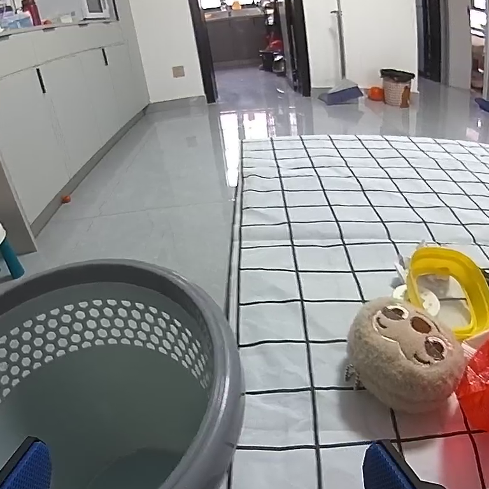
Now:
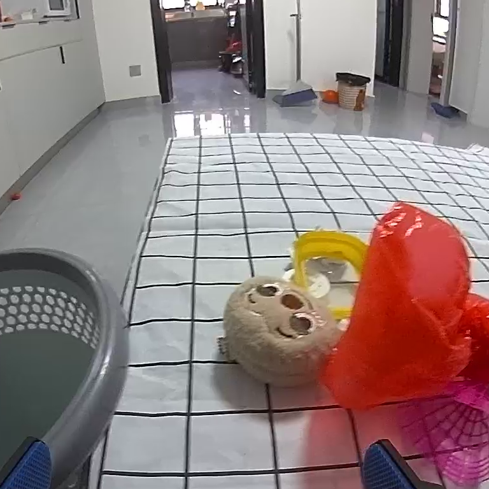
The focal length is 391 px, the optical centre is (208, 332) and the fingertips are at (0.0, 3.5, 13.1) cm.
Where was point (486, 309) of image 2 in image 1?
out of view
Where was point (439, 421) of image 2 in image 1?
out of view
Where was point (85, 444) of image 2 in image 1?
[208, 483]
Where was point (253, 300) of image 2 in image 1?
[383, 325]
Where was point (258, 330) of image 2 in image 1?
[397, 358]
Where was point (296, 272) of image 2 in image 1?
[409, 290]
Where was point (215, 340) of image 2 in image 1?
[336, 365]
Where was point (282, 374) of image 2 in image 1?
[417, 402]
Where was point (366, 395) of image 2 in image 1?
out of view
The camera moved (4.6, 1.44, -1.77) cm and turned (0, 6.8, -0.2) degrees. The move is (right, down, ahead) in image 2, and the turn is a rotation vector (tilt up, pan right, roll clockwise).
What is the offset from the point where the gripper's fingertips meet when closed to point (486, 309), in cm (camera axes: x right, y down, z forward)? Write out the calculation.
In image 1: out of view, so can't triangulate
Depth ~ 18.5 cm
Right of the camera ~ 16.1 cm
Down from the camera ~ -1.3 cm
From the fingertips = (right, down, depth) - fingertips = (16.1, -1.3, 18.5) - (0.0, 3.5, 13.1) = (16.1, -4.8, 5.4) cm
If I closed now, would that point be between the fingertips? no
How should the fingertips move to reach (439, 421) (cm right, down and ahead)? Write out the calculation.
In image 1: out of view, so can't triangulate
Depth ~ 20.4 cm
Right of the camera ~ 14.0 cm
Down from the camera ~ 5.4 cm
From the fingertips = (right, down, depth) - fingertips = (14.0, 5.4, 20.4) - (0.0, 3.5, 13.1) = (14.0, 1.9, 7.3) cm
If I closed now, would that point be between the fingertips? no
